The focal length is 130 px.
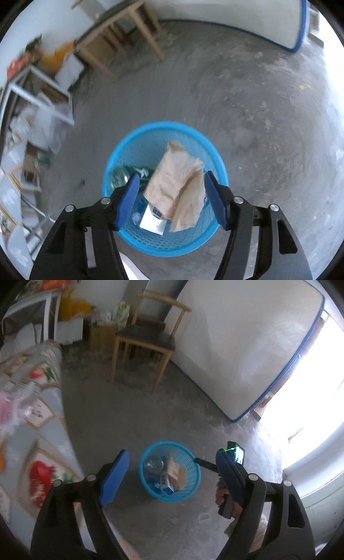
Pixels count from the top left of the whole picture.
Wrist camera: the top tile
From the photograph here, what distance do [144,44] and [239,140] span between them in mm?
983

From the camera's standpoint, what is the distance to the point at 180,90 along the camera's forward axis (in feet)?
1.711

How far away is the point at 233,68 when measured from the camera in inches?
18.06

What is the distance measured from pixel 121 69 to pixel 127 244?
3.391 feet

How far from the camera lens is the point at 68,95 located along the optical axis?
3.569 feet

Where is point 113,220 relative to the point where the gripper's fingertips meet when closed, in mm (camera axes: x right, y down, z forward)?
(-32, 6, -71)

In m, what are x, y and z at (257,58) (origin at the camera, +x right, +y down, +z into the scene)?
(0.408, -0.393, 0.429)

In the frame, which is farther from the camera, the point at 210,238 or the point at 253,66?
the point at 253,66

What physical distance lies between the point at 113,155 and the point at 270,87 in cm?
56.8

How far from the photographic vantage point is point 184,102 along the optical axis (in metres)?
0.492

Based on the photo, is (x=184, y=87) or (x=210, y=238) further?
(x=184, y=87)

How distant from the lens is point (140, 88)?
0.622m

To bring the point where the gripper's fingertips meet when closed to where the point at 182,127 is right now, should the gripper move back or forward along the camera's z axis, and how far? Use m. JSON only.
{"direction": "forward", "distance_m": 0.084}

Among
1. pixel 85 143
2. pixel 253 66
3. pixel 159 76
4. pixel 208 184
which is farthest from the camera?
pixel 85 143

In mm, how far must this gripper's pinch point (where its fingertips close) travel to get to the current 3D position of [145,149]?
162

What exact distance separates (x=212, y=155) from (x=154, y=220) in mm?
142

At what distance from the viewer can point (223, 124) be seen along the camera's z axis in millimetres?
405

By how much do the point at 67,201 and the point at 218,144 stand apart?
931mm

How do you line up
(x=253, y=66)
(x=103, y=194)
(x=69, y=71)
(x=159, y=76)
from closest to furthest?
1. (x=103, y=194)
2. (x=253, y=66)
3. (x=159, y=76)
4. (x=69, y=71)

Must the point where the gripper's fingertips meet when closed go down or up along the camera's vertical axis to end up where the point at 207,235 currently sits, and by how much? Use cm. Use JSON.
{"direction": "down", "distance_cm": 10.0}

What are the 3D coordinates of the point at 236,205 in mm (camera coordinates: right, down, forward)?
(39, 36, 63)

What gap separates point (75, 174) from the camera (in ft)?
2.083

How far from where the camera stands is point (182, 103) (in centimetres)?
49.4

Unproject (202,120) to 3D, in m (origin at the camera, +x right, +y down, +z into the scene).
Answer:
(0.109, -0.072, 0.438)

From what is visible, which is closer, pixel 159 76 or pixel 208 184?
pixel 208 184

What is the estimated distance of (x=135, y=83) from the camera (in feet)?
2.177

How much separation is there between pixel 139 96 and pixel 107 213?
61.1 cm
